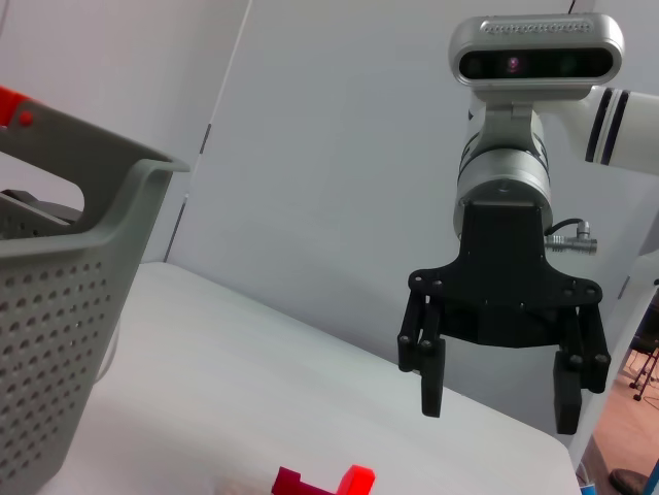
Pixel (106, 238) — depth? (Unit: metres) 0.28 m
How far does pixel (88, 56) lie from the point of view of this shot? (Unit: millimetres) 613 mm
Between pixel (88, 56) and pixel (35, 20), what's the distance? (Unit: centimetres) 8 cm
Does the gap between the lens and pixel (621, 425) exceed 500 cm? no
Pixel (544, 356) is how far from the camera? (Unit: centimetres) 85 cm
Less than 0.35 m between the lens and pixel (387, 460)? no
